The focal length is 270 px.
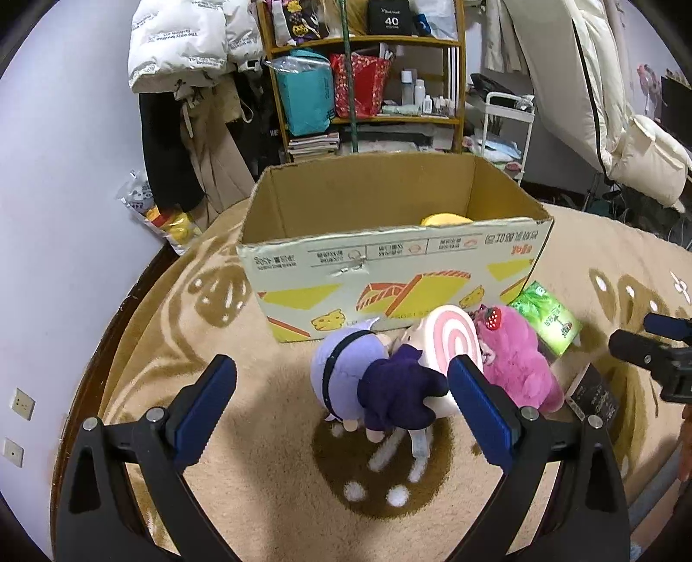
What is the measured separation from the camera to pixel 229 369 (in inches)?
3.88

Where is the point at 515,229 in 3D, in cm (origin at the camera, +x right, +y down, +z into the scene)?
(12.6, -3.8, 16.1)

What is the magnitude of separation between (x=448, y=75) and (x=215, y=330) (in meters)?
1.231

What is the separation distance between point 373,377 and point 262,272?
97 mm

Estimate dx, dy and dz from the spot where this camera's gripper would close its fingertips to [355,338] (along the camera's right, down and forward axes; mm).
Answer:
(9, 3, 45)

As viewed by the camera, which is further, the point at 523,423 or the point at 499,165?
the point at 499,165

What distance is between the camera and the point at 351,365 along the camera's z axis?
0.533 ft

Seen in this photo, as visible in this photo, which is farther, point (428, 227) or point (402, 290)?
point (402, 290)

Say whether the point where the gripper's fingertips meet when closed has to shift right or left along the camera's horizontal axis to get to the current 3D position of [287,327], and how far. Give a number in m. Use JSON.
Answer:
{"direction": "left", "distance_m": 0.045}

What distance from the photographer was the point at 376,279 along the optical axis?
7.29 inches

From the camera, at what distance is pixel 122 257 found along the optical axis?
792 millimetres

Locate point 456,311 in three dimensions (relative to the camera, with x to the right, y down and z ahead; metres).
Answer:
(0.085, 0.022, 0.185)

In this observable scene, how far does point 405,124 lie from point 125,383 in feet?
3.653

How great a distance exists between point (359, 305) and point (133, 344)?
14.70 inches

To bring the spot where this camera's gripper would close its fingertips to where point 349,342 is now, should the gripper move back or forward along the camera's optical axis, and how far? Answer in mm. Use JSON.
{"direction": "forward", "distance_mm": 44}

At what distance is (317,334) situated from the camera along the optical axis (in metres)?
0.231

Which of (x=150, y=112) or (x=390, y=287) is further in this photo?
(x=150, y=112)

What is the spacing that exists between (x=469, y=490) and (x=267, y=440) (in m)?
0.164

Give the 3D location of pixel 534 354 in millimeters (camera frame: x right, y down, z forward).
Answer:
(149, 56, 162)

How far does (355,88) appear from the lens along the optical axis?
748mm

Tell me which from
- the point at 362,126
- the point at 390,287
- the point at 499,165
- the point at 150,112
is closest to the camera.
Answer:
the point at 390,287

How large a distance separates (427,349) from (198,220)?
101.3cm

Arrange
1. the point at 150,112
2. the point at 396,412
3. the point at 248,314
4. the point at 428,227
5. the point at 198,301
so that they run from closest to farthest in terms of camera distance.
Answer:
the point at 396,412
the point at 428,227
the point at 248,314
the point at 198,301
the point at 150,112

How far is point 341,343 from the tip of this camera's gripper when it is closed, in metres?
0.044

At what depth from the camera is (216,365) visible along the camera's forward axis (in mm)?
92

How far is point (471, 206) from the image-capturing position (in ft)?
0.977

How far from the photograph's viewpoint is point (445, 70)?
0.813 m
